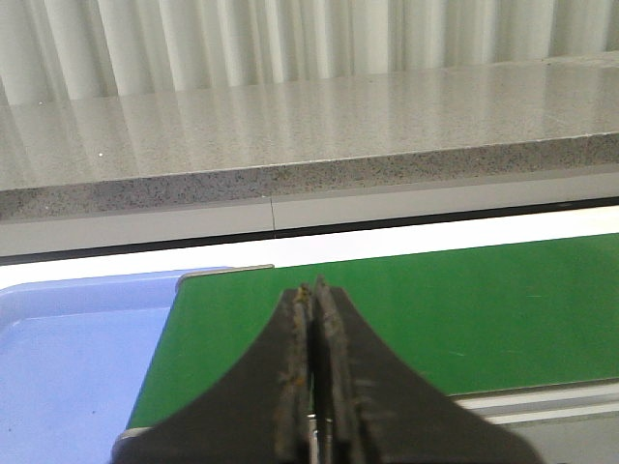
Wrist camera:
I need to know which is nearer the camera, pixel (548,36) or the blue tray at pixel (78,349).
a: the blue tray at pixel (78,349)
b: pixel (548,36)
a: the blue tray at pixel (78,349)

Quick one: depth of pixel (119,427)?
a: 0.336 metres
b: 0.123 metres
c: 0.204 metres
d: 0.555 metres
a: 0.336 metres

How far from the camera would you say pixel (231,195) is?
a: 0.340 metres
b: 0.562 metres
b: 0.562 metres

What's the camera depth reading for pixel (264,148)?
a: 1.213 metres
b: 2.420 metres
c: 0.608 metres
c: 0.608 metres

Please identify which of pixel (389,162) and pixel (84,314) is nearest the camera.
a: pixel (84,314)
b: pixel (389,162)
a: pixel (84,314)

